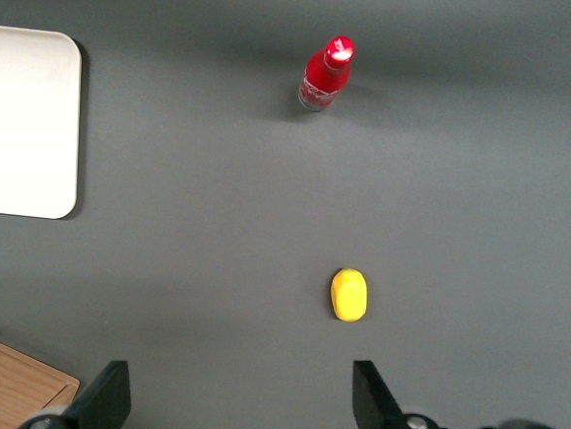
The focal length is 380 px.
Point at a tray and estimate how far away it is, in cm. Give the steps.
Location: (5, 118)
Edges: (5, 213), (11, 27)
Apparent span = sqrt((11 - 5)^2 + (213 - 27)^2) = 186 px
True span: about 26.9 cm
Depth = focal length * true span / apparent span = 380 * 26.9 / 186 = 55.0 cm
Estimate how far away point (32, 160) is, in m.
0.566
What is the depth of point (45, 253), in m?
0.587
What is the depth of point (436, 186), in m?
0.572
